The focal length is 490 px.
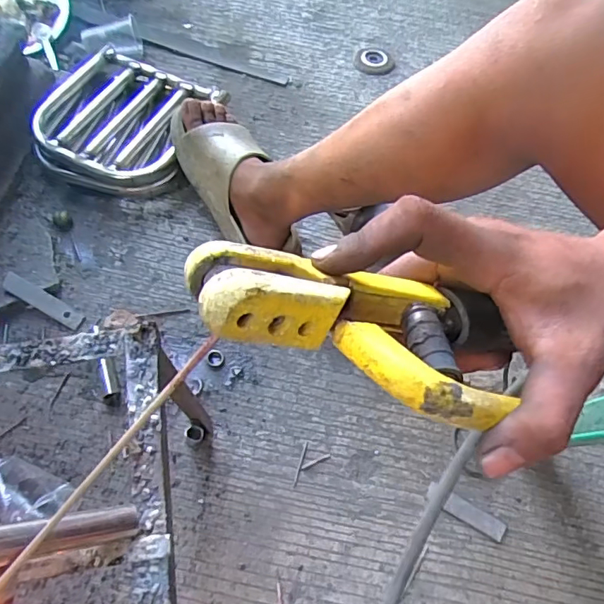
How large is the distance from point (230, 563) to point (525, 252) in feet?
1.67

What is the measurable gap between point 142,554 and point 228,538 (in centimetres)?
29.5

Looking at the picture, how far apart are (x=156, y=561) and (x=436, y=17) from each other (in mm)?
1120

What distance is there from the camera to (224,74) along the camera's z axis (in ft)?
3.08

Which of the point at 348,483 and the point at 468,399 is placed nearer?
the point at 468,399

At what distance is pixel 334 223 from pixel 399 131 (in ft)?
1.05

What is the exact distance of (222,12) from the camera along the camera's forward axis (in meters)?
1.02

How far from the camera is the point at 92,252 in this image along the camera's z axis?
0.74 meters

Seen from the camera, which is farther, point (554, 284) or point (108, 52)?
point (108, 52)

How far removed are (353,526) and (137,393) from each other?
14.14 inches

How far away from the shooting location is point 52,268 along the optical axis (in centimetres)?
71.3

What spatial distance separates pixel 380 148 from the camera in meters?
0.49

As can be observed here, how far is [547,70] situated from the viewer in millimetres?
337

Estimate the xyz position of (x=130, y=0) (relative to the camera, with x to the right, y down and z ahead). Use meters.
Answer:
(-0.354, -0.624, 1.023)

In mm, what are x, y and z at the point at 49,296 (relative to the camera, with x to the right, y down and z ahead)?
(-352, -7, 691)

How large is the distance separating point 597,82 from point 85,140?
696 mm

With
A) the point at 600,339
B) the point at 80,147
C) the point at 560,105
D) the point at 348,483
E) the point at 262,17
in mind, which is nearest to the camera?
the point at 600,339

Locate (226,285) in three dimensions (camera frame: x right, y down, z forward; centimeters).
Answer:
(-2.6, -0.6, 17.2)

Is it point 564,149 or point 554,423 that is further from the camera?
point 564,149

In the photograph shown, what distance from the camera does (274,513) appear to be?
59.6 centimetres

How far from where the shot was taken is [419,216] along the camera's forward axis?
0.21 m

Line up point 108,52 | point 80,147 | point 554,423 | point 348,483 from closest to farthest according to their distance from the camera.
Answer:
point 554,423, point 348,483, point 80,147, point 108,52

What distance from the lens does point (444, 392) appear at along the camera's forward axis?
19.0 centimetres
